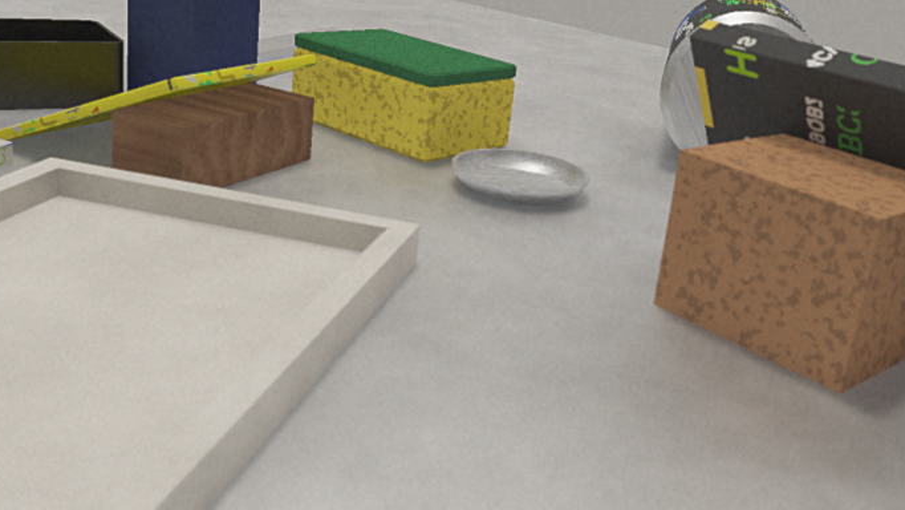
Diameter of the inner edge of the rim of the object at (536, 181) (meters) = 0.050
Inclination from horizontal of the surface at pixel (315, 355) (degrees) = 90
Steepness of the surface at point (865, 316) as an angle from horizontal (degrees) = 89
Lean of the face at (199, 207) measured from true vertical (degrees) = 0
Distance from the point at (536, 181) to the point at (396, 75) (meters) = 0.073
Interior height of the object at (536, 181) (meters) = 0.007
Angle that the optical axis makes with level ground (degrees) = 21
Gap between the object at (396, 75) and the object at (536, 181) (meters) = 0.015
